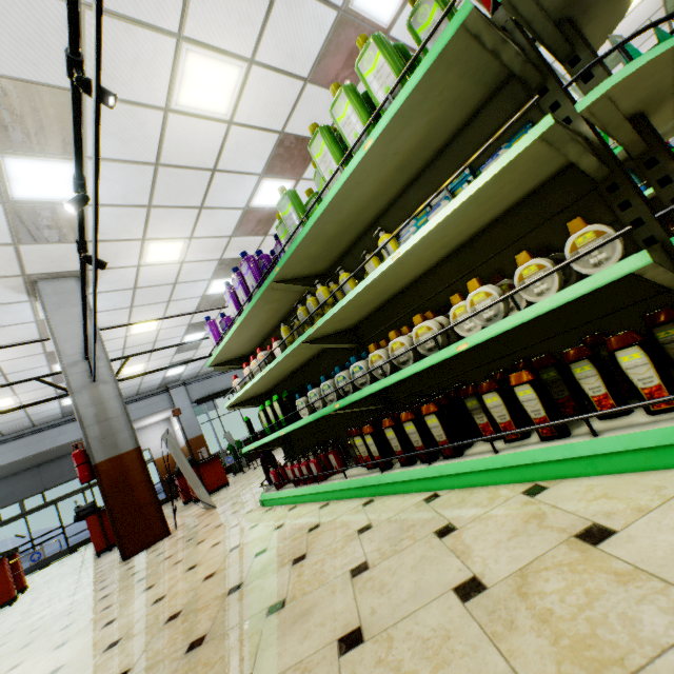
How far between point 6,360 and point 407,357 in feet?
33.2

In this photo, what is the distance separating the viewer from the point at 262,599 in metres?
1.75

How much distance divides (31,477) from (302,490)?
58.3ft

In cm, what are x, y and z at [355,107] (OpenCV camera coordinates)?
(11, -132, 194)

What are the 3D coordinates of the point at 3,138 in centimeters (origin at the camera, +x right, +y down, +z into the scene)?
(-376, -224, 380)

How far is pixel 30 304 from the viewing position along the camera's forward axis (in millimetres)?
6543

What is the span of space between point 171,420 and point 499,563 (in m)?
19.9

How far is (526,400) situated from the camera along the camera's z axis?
1.62m

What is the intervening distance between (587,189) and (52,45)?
4.80 m

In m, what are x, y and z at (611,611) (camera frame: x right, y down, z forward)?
(0.67, 0.67, 0.82)

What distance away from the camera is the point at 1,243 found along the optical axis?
5.03m

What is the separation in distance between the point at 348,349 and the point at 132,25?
3.93m

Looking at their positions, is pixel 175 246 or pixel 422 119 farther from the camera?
pixel 175 246

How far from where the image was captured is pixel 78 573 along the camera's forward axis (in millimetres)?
6441

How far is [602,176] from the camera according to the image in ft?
5.18

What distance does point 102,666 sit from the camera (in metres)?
1.89

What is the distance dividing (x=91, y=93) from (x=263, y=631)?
10.3 ft

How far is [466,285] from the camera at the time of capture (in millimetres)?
2246

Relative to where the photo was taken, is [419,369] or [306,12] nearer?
[419,369]

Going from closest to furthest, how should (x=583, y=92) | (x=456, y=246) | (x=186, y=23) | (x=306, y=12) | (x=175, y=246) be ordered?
(x=583, y=92) → (x=456, y=246) → (x=186, y=23) → (x=306, y=12) → (x=175, y=246)

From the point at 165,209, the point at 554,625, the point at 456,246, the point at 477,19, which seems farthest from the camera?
the point at 165,209

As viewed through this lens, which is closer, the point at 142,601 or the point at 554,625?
the point at 554,625

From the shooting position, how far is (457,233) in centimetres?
192
